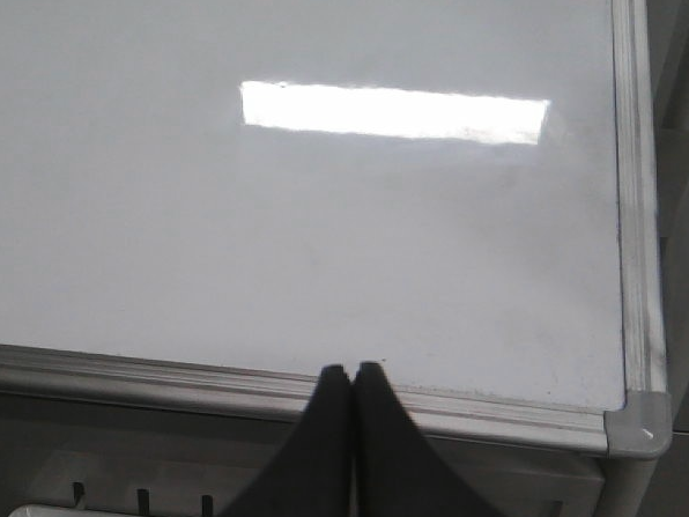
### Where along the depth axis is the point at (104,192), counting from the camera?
11.6 inches.

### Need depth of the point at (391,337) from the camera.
11.0 inches.

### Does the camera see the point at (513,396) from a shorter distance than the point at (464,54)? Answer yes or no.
Yes.

